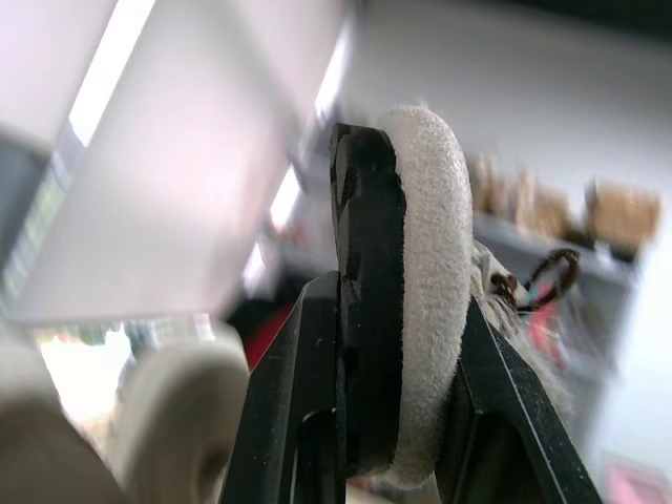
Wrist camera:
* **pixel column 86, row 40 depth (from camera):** 92 centimeters
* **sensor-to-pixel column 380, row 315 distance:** 6 centimeters
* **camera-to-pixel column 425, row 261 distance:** 6 centimeters
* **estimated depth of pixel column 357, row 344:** 6 centimeters
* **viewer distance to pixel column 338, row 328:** 7 centimeters
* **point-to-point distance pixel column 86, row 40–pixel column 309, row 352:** 113 centimeters
